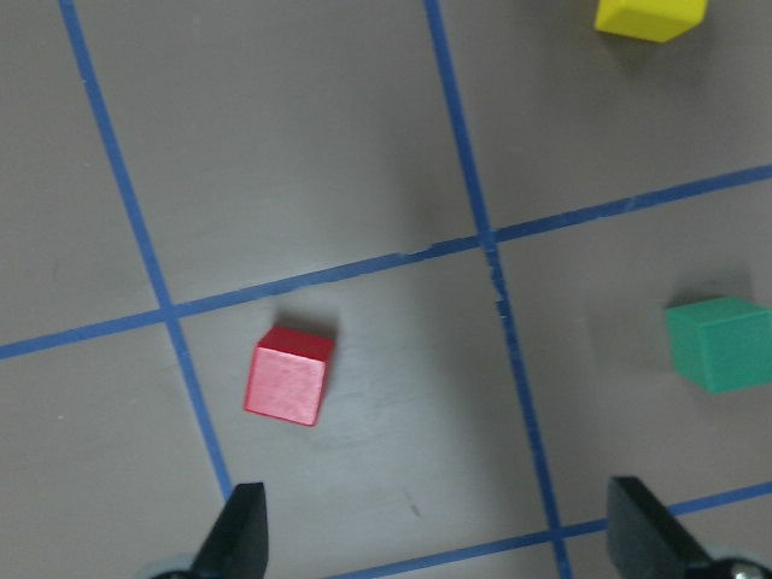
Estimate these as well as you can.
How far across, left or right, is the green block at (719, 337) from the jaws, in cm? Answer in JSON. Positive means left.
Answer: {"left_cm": -19.9}
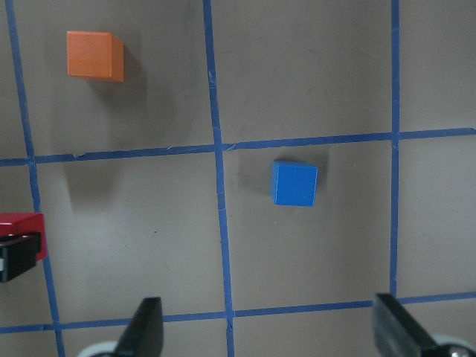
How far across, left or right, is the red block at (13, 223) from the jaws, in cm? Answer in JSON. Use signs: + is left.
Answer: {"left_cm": 23.7}
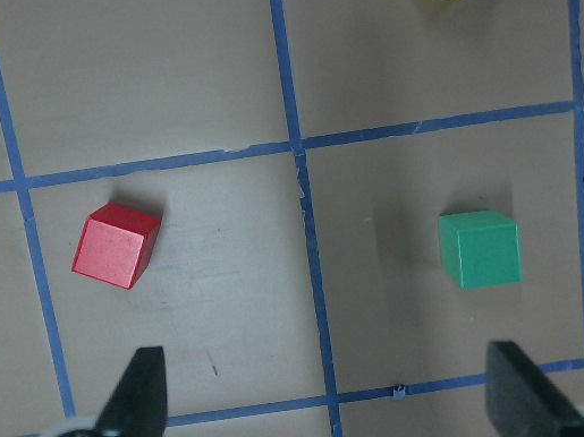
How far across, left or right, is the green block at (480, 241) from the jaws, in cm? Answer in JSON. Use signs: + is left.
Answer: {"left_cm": -14.2}
